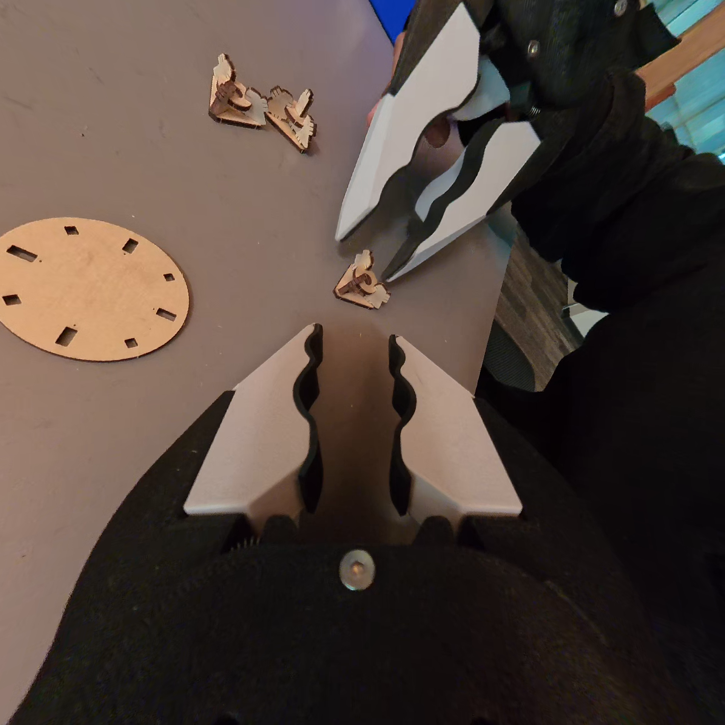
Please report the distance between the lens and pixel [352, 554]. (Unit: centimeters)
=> 5cm
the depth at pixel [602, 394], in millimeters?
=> 212mm
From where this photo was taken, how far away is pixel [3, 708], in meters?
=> 0.07m
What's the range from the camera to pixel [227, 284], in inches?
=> 5in
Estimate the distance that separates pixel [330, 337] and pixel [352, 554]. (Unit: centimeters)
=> 12cm
